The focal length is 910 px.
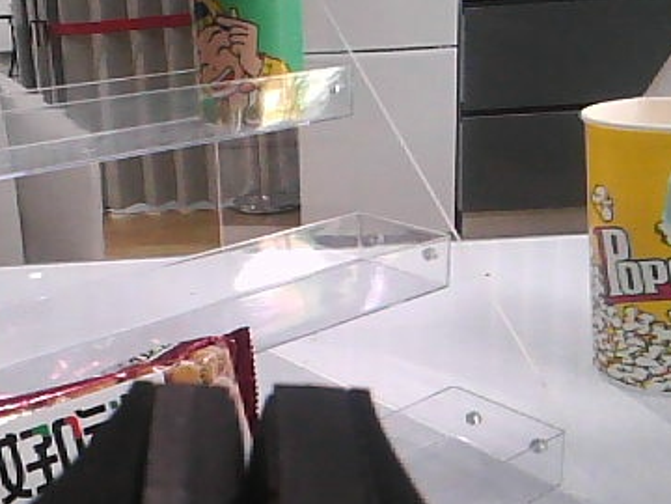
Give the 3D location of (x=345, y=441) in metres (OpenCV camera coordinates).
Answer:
(0.001, 0.021, 0.101)

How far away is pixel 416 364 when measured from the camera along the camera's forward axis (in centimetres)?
67.6

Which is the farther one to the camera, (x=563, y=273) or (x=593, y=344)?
(x=563, y=273)

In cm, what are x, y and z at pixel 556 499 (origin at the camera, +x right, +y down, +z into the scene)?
(11.7, 13.2, 50.5)

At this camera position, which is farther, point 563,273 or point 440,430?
point 563,273

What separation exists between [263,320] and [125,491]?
0.37 metres

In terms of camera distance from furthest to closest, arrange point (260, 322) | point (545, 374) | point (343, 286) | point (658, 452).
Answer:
point (545, 374), point (658, 452), point (343, 286), point (260, 322)

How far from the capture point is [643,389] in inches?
24.57

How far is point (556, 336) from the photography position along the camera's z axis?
0.72 metres

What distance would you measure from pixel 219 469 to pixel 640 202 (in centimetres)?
53.2

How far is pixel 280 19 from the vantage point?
51.8cm

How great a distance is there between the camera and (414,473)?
533mm

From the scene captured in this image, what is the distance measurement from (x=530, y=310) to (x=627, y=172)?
8.38 inches

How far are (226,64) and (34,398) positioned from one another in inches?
9.65

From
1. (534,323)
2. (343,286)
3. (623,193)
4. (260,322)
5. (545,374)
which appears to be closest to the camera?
(260,322)

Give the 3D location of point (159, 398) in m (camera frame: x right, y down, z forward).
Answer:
(-0.021, 0.017, 0.107)

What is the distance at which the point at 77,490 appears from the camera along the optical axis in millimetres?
85

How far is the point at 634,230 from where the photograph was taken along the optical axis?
1.943 ft

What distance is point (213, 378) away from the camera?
0.38 metres

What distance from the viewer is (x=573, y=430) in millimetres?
577

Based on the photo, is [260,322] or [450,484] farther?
[450,484]

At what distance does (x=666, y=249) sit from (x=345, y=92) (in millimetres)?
219
